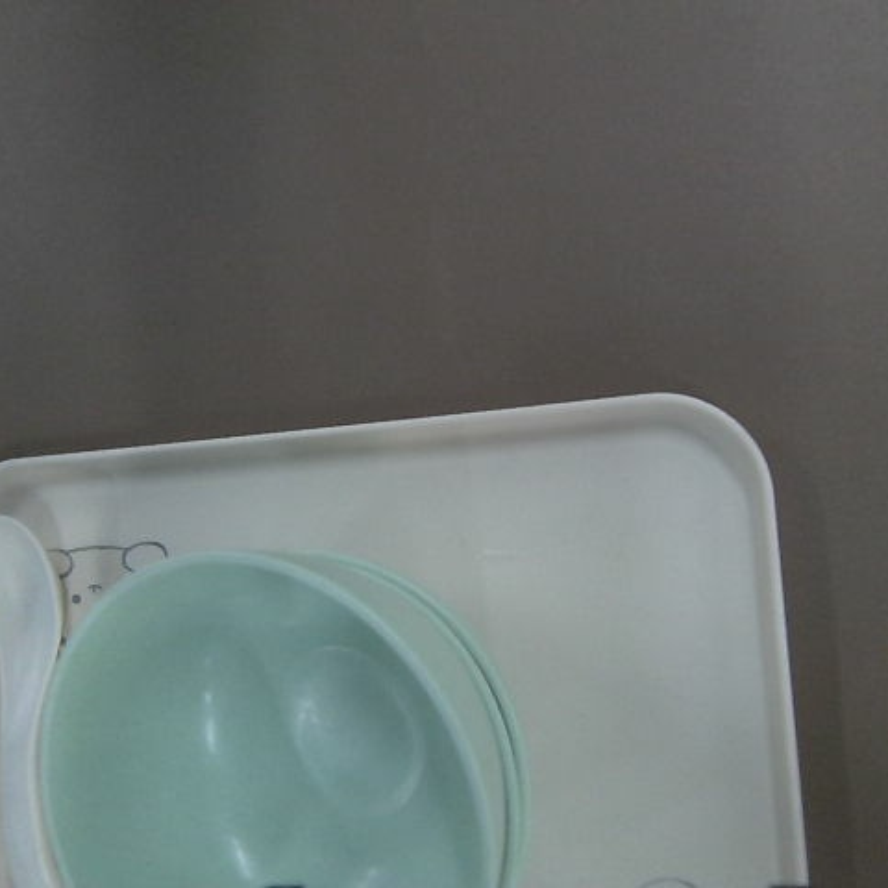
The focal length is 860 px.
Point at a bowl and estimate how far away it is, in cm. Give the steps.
Location: (265, 720)
Opposite edges: (43, 720), (513, 720)
Apparent size = 513 − 43 = 470 px
Actual size ≈ 14.3 cm
Depth = focal length × actual size ÷ apparent size = 860 × 14.3 ÷ 470 = 26.2 cm
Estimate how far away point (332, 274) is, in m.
0.31
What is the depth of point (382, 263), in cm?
30.6
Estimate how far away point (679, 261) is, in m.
0.28
